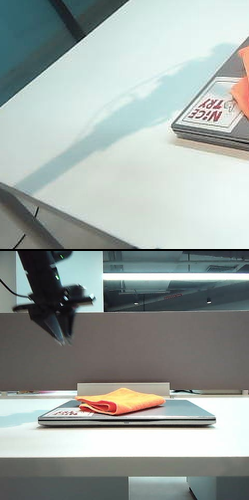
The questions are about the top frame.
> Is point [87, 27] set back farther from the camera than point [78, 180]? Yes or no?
yes
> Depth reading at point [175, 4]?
95.9 cm from the camera.
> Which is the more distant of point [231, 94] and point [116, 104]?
Point [116, 104] is the more distant one.
